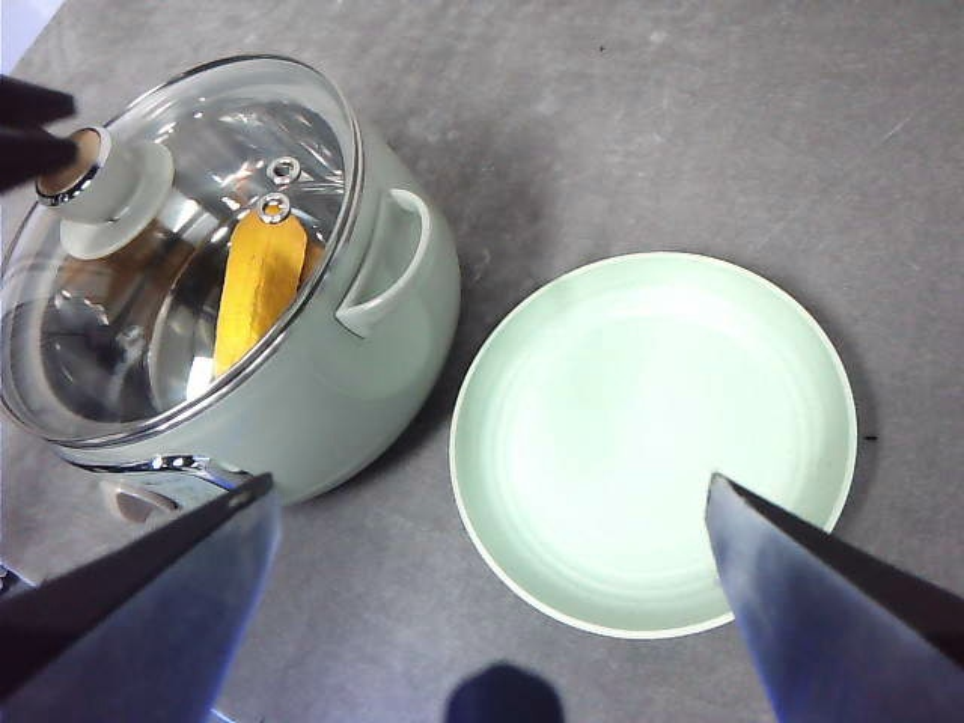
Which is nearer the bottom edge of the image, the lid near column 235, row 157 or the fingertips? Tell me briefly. The fingertips are closer to the bottom edge than the lid near column 235, row 157.
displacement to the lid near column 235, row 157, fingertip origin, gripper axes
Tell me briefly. Move 0.163 m left, 0.035 m up and 0.336 m forward.
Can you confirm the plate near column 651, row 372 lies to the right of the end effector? Yes
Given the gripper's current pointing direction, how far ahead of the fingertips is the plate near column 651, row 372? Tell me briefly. 0.228 m or so.
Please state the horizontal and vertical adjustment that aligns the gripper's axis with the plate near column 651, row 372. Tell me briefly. It's 0.087 m right and 0.069 m down.
